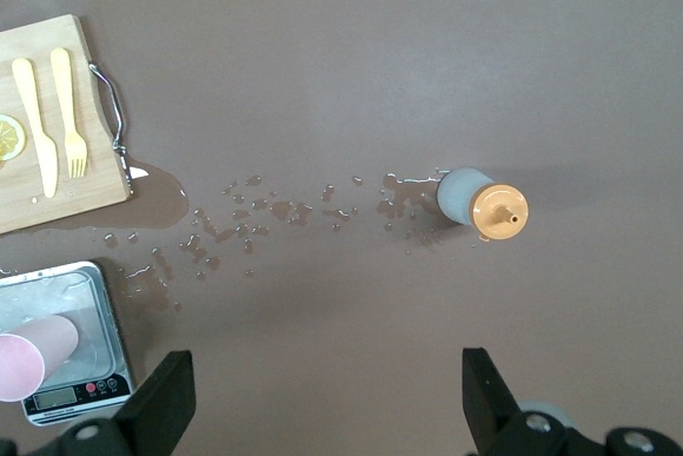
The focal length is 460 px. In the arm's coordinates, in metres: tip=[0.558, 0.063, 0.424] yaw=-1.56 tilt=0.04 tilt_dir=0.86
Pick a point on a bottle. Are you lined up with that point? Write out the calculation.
Bottle: pixel (483, 204)
Spot straight below the gripper: (359, 206)
Error right in the picture ≈ 0.122 m
Error up in the picture ≈ 0.020 m
Picture right, in the arm's axes = (cos(yaw), sin(yaw)) = (cos(-1.56), sin(-1.56)) = (0.011, -1.000)
Picture up, in the arm's axes = (-sin(yaw), cos(yaw)) = (1.000, 0.011)
Move = error right × picture right + error up × picture up = 0.122 × (0.011, -1.000) + 0.020 × (1.000, 0.011) = (0.021, -0.122) m
Goal = tip + move = (0.558, 0.063) + (0.021, -0.122) = (0.579, -0.059) m
Length of the move = √(0.021² + (-0.122)²) = 0.124 m
Lined up (within 0.02 m)? 0.124 ≥ 0.02, so no
